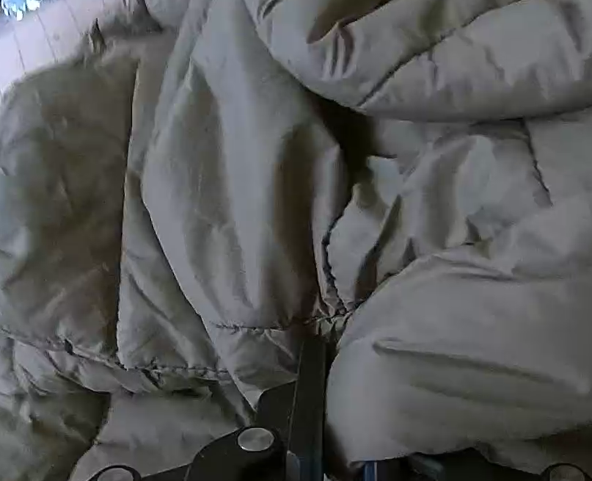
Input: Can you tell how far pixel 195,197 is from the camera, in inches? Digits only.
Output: 5.1
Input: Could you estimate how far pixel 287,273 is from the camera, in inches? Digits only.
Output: 4.6
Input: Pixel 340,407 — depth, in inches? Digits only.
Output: 3.1
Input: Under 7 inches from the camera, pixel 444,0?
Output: Yes.
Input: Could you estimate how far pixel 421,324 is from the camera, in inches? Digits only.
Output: 3.0
